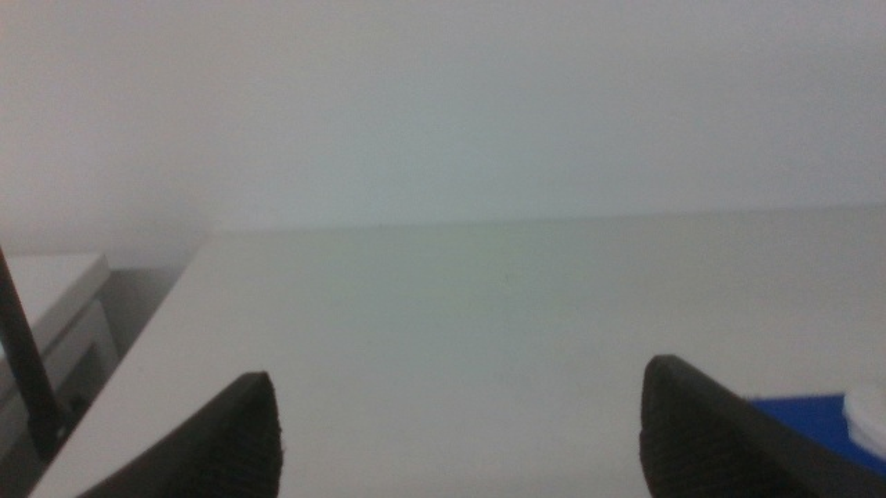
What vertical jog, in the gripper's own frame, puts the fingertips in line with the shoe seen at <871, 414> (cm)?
15.1 centimetres down
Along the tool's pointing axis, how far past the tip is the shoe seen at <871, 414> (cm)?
21.0 centimetres
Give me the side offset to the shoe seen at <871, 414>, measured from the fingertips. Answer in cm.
24.9 centimetres right
